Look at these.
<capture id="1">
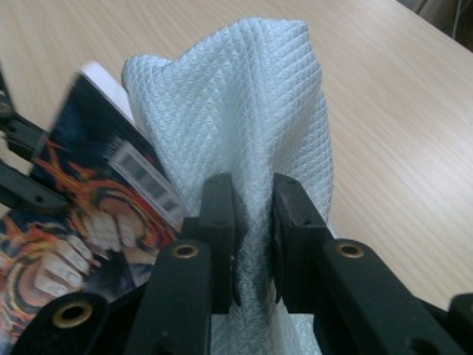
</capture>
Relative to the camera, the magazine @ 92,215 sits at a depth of 0.15m.
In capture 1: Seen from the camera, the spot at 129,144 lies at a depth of 0.10m.
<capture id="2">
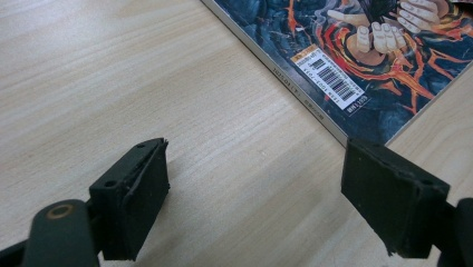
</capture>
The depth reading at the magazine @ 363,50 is 0.14m.
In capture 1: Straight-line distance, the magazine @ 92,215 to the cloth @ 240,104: 0.10m.
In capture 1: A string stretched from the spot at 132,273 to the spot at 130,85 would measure 0.10m.
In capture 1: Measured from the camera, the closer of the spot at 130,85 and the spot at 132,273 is the spot at 130,85.
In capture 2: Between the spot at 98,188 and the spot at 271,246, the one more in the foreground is the spot at 98,188.
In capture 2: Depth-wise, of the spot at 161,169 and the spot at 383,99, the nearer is the spot at 161,169.
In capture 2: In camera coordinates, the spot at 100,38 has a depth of 0.13m.
